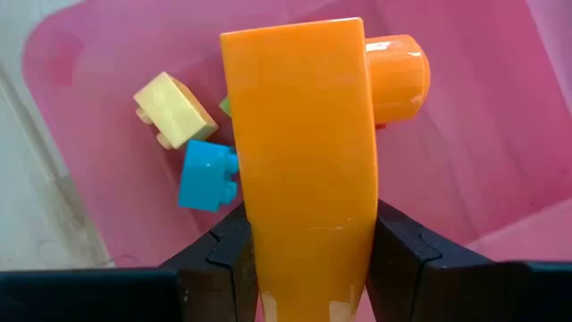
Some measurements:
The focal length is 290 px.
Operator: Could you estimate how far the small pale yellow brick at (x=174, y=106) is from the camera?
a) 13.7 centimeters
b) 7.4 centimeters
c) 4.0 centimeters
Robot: a
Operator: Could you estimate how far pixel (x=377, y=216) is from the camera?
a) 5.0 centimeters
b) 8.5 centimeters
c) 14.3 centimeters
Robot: b
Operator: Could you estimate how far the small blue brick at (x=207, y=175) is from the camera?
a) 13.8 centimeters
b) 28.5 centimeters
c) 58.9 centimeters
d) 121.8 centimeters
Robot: a
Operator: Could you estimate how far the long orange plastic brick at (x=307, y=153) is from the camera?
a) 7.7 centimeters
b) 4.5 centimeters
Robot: a
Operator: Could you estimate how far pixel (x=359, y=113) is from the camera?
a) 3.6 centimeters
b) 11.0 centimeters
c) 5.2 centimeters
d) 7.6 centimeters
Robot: d
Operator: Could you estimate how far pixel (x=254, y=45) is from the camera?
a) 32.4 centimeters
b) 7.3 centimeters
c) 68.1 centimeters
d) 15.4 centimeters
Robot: b
